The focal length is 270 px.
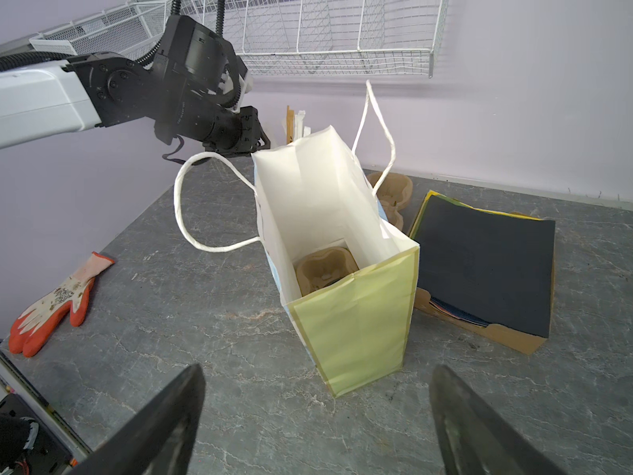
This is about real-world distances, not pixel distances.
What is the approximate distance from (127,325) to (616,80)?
95.0 centimetres

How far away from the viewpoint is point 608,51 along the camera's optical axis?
1.323 ft

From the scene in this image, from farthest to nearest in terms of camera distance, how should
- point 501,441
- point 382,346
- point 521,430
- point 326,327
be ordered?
point 521,430, point 382,346, point 326,327, point 501,441

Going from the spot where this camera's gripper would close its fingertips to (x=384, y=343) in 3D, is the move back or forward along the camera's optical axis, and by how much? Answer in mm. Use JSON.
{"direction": "forward", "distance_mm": 205}

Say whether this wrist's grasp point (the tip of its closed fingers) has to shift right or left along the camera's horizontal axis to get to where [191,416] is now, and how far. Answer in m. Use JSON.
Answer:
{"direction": "left", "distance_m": 0.041}

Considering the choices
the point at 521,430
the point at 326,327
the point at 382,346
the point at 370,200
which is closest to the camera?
the point at 326,327

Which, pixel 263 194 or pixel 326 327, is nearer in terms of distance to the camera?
pixel 326 327

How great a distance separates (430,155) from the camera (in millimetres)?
647

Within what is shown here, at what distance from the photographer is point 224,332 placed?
0.486 meters

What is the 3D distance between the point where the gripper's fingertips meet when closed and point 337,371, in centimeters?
24.1

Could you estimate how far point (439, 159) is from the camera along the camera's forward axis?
643mm

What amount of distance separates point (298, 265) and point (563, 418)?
412mm

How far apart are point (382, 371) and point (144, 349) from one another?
1.392 ft

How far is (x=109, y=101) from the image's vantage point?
0.273 metres

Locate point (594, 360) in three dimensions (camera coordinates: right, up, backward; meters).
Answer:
(0.378, -0.156, -0.368)

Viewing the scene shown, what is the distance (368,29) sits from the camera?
51.5 centimetres

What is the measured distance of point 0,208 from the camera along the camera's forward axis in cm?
56.2

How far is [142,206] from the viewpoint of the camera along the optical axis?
824 mm

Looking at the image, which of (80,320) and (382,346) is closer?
(382,346)

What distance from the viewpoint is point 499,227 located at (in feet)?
1.510

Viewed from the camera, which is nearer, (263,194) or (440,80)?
(263,194)

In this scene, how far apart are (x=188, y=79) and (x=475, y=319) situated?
1.580 ft

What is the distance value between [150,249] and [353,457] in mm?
599

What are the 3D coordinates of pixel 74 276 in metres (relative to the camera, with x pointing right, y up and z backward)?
(-0.561, -0.085, -0.619)

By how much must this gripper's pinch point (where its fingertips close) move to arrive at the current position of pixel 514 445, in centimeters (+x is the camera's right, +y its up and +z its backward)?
(4.6, 0.4, 3.4)

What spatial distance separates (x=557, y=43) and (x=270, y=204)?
1.706 ft

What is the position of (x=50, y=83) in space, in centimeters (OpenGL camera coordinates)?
(-24.7, 13.3, -24.1)
